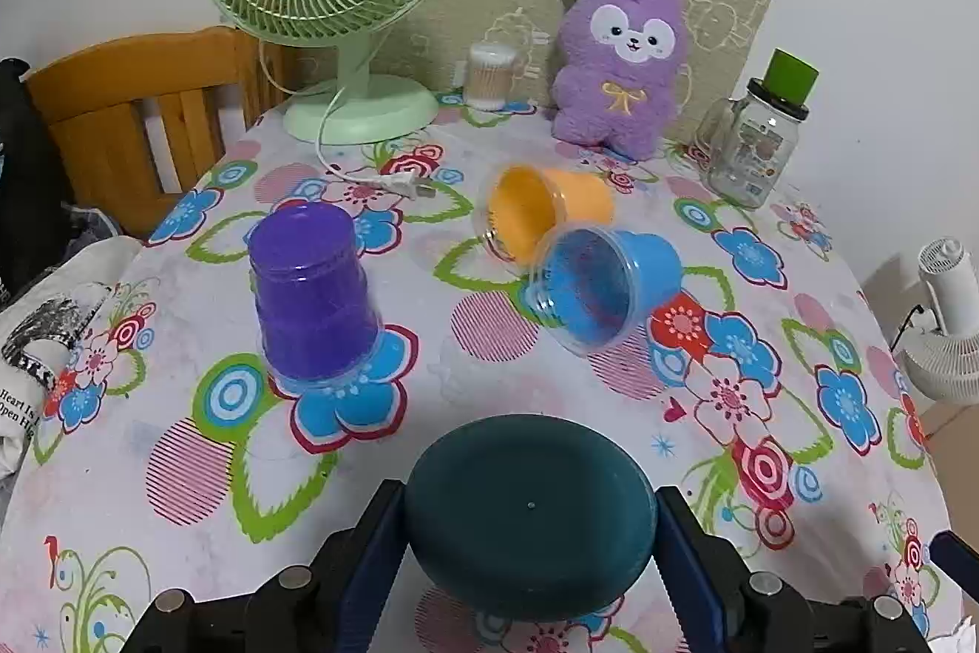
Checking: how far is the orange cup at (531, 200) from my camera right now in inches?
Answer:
Approximately 12.1 inches.
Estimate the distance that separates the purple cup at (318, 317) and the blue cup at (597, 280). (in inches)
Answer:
Approximately 7.0 inches.
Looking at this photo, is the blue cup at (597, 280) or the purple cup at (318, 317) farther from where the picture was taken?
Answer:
The blue cup.
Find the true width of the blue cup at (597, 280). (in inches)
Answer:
Approximately 3.4 inches.
